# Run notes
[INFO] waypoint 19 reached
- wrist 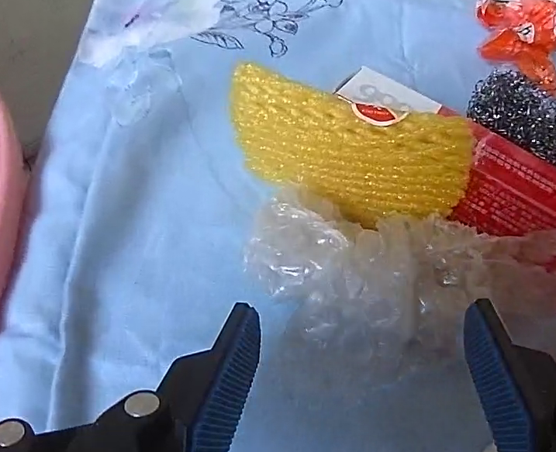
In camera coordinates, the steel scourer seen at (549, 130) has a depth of 16.0 cm.
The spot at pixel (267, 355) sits 14.8 cm from the camera.
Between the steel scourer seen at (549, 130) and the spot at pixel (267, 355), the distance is 13.3 cm.
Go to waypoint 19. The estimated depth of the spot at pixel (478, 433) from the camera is 13.6 cm.
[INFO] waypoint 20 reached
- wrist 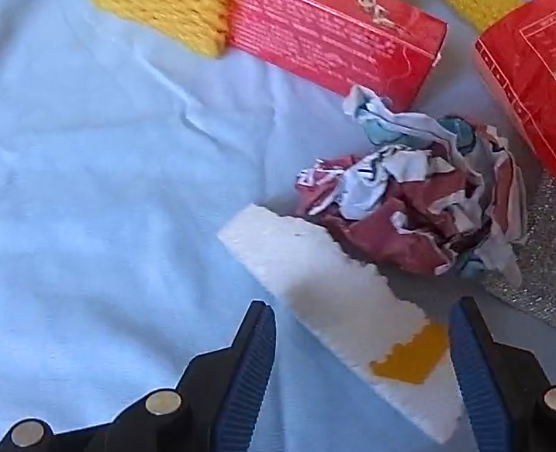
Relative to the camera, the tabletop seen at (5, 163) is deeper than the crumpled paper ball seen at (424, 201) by 4.0 cm.
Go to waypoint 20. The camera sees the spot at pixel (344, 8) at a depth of 16.5 cm.
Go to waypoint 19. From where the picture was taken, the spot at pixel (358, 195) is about 14.7 cm away.
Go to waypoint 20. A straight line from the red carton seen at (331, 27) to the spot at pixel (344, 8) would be 0.9 cm long.
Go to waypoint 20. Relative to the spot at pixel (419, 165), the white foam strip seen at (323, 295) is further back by 2.3 cm.
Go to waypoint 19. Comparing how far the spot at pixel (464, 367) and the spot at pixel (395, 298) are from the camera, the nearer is the spot at pixel (395, 298).
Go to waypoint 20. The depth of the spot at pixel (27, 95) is 18.2 cm.
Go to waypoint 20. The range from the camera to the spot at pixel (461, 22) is 22.5 cm.
